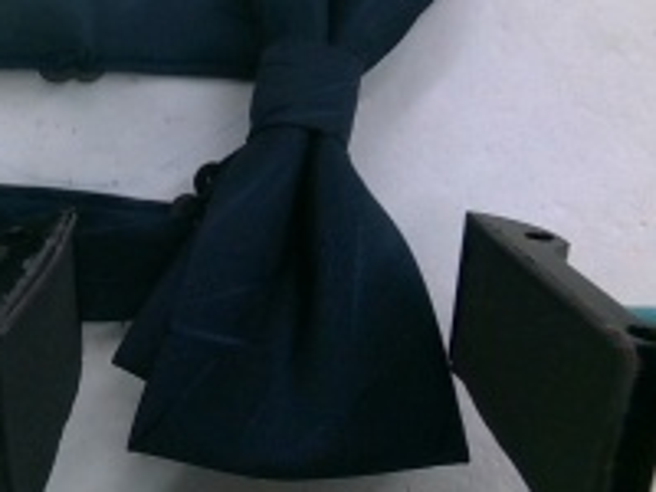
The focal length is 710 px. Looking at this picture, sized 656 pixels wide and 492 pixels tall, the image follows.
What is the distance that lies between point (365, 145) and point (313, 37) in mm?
36

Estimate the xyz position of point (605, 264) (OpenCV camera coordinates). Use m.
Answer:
(0.048, 0.003, 0.136)

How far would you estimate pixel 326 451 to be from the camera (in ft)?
0.302

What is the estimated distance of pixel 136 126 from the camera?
13.0 centimetres

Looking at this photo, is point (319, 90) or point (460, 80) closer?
point (319, 90)

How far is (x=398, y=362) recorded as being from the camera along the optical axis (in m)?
0.094

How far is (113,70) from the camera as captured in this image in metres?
0.132

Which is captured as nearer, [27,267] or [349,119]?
[27,267]

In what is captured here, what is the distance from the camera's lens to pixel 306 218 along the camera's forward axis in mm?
95

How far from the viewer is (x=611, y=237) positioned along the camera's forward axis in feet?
0.449

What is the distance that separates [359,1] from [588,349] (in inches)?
2.35

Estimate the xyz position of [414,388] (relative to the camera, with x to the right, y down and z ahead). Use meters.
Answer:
(0.011, 0.018, 0.094)

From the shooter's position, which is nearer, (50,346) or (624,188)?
(50,346)

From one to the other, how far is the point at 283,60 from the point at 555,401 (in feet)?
0.181

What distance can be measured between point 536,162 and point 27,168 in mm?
94

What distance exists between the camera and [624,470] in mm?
74

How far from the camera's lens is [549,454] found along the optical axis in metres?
0.083

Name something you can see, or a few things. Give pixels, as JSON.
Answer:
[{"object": "dark navy bow tie", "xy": [293, 329]}]
